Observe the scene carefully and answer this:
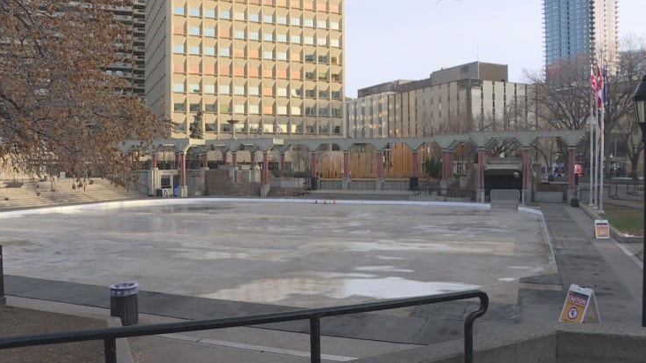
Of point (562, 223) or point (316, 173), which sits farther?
point (316, 173)

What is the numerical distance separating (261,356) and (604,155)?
70.5m

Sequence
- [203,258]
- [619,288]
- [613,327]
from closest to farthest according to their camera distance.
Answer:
[613,327], [619,288], [203,258]

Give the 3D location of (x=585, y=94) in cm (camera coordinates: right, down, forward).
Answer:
(2767, -922, 5539)

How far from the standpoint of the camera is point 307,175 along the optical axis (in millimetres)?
66458

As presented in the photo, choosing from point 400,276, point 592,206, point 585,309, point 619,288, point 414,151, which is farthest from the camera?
point 414,151

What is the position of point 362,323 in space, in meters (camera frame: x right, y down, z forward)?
(0.70, 2.50, 9.26)

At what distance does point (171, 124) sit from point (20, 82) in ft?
9.60

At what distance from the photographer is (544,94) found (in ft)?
194

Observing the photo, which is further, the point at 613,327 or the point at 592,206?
the point at 592,206

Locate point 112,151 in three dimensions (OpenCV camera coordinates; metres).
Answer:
(-3.79, -0.54, 9.56)

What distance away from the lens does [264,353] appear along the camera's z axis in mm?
7673

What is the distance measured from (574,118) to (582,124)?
291 cm

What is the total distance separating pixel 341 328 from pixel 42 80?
671 centimetres

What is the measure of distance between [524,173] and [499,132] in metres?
3.95

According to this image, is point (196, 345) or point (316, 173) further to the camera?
point (316, 173)

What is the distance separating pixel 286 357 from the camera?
7.52 m

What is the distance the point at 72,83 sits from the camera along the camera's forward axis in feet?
29.5

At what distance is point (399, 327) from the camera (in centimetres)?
902

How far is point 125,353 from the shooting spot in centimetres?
690

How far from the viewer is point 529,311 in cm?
991

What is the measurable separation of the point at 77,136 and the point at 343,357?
228 inches

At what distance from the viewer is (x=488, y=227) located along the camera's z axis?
1027 inches
